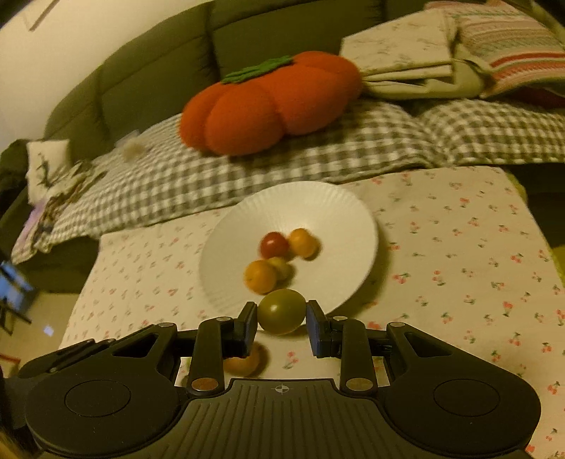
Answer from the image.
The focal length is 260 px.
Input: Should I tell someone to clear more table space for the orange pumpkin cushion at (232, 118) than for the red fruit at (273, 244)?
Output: yes
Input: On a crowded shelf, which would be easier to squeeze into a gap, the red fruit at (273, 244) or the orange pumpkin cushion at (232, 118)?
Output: the red fruit
